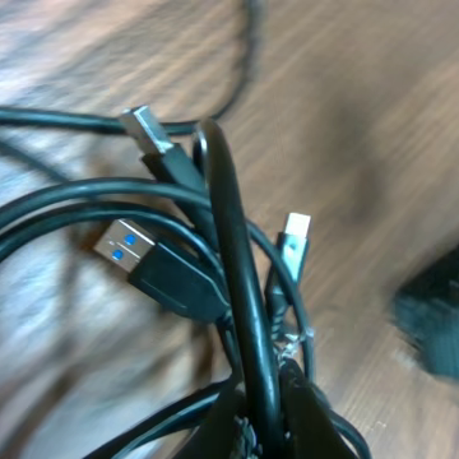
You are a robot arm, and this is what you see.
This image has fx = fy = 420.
In this image, the depth of the silver connector located at (124, 244) is roughly 5 in.
